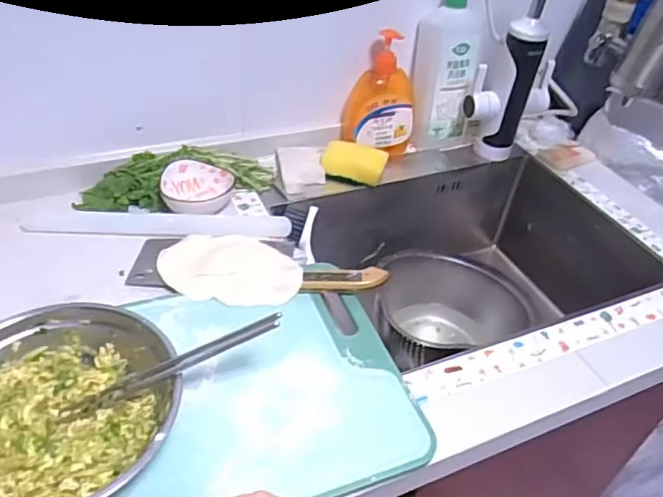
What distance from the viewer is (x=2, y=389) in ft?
1.52

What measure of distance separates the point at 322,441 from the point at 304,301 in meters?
0.17

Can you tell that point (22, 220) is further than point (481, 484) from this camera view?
No

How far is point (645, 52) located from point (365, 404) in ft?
1.52

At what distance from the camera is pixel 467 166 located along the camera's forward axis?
0.89 m

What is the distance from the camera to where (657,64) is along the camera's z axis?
0.59m

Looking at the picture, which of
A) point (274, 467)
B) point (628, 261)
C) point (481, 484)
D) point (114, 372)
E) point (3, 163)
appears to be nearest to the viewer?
point (274, 467)

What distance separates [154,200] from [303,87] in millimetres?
385

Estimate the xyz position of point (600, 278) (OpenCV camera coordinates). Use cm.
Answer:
(39.6, 4.5, 83.6)

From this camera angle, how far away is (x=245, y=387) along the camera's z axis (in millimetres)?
535

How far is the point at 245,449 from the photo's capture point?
492mm

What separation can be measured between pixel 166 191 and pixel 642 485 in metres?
1.24

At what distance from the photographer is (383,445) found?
0.50 metres

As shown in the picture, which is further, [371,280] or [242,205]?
[242,205]

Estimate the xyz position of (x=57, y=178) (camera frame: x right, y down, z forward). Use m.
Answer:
(-0.356, -0.091, 0.738)

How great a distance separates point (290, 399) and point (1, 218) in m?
0.44

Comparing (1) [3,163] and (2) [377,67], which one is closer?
(2) [377,67]

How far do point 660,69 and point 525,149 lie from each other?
13.42 inches

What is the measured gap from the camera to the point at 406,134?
85.4 centimetres

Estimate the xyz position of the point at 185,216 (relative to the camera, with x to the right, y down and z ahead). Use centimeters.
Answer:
(-18.2, -4.0, 70.5)

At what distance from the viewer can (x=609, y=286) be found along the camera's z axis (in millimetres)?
828

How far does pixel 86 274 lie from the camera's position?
651mm

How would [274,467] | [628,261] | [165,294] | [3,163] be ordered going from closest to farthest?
[274,467]
[165,294]
[628,261]
[3,163]
